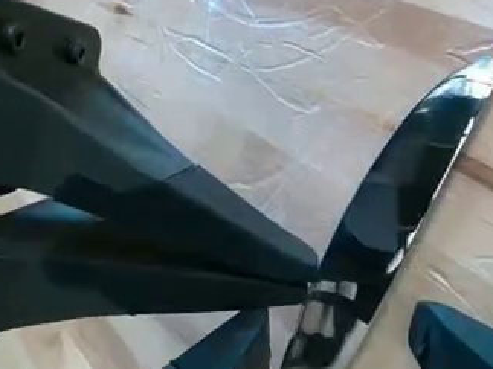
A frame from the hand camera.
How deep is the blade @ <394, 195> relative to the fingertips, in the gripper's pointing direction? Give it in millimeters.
13 millimeters
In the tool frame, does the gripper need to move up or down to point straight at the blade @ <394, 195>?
up
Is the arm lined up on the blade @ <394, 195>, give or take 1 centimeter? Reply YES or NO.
NO
